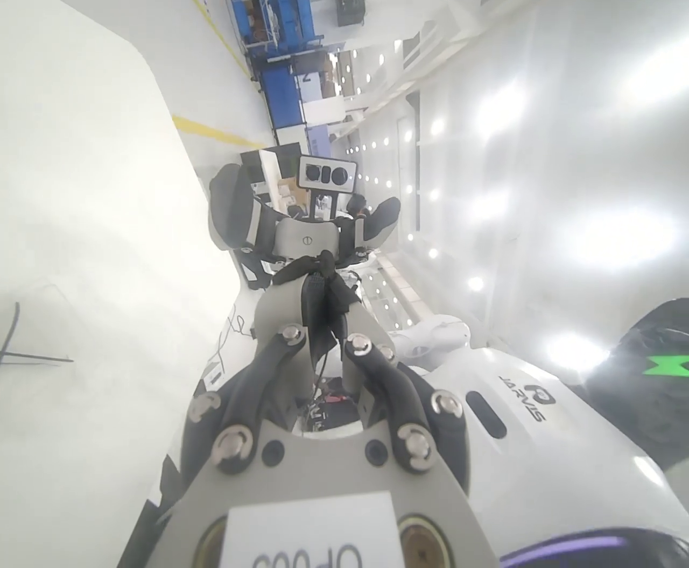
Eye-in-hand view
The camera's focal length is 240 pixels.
Along the viewing direction, how far away is point (497, 302)?
4.53 m
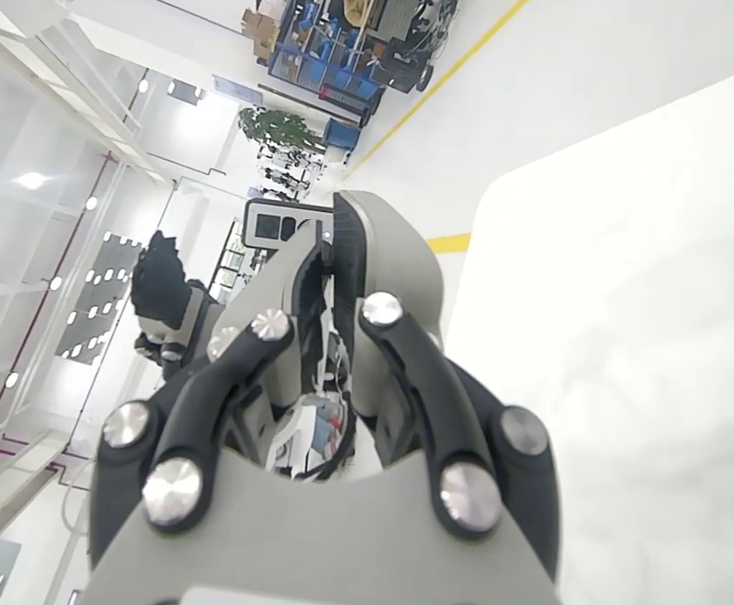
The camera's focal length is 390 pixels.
Along the viewing direction, how far away is point (139, 602)?
0.06 m
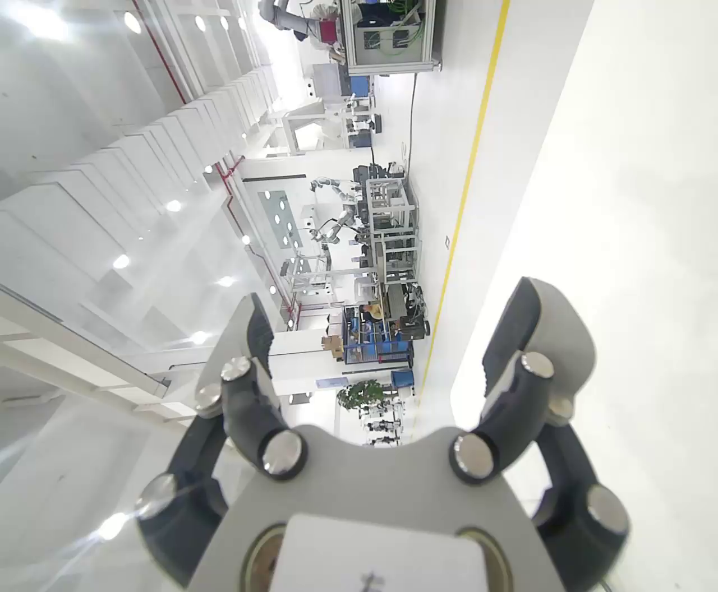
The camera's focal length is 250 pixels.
Along the viewing direction, how far away is point (355, 425)?
6.94 m
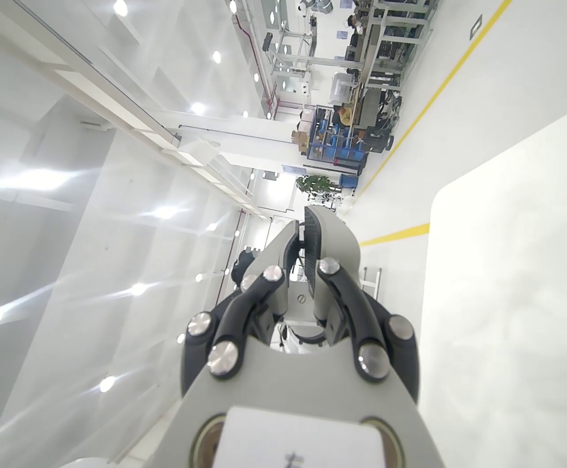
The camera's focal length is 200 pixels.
Along the viewing direction, how far away is point (368, 113)?
3.70 m
